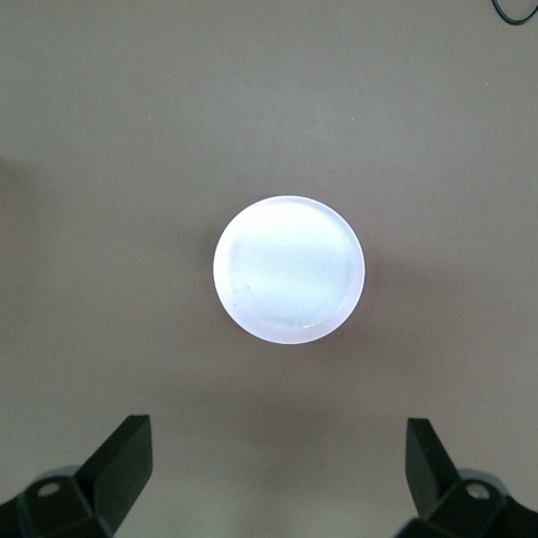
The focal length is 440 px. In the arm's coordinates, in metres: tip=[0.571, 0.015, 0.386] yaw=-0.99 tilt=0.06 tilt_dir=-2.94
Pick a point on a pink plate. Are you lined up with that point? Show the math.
Pink plate: pixel (288, 270)
Where the gripper would land: (307, 265)
Gap right in the image ≈ -0.024 m
Gap up in the image ≈ -0.007 m
Image right, in the arm's axes = (cos(yaw), sin(yaw)) = (cos(-0.99), sin(-0.99)) = (0.549, -0.836)
Image up, in the arm's axes = (-sin(yaw), cos(yaw)) = (0.836, 0.549)
Move = gap right · image right + gap up · image up = -0.024 · (0.549, -0.836) + (-0.007) · (0.836, 0.549) = (-0.019, 0.016) m
Goal = tip + move = (0.571, 0.015) + (-0.019, 0.016) = (0.552, 0.031) m
Length of the move = √((-0.019)² + 0.016²) = 0.025 m
Lined up (within 0.02 m)? 0.025 ≥ 0.02, so no
